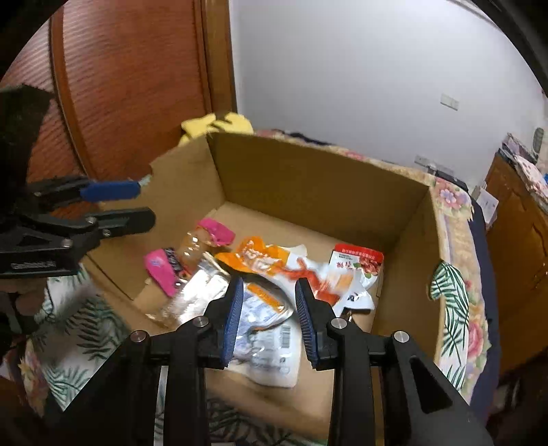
[request] In this image, which is closer: the spot at pixel (297, 184) or the spot at pixel (393, 187)?
[reply] spot at pixel (393, 187)
[request] Which would the camera see as farther away: the spot at pixel (328, 68) or the spot at pixel (277, 86)?
[reply] spot at pixel (277, 86)
[request] Find the distance between the spot at pixel (360, 248) and the camera. Answer in inches. Digits only.
[reply] 9.9
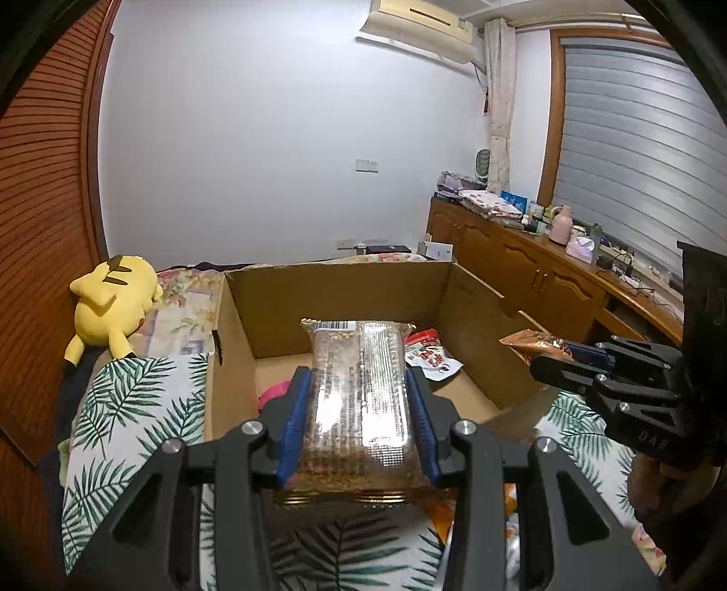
[request] In this image, which is closer: the spot at pixel (450, 91) or the spot at pixel (573, 298)?
[reply] spot at pixel (573, 298)
[request] Which would the camera see as farther away: the spot at pixel (517, 242) or the spot at pixel (268, 448)?
[reply] spot at pixel (517, 242)
[request] Find the distance between the spot at pixel (491, 475) and the camera. Answer in inches. Digits only.
[reply] 2.2
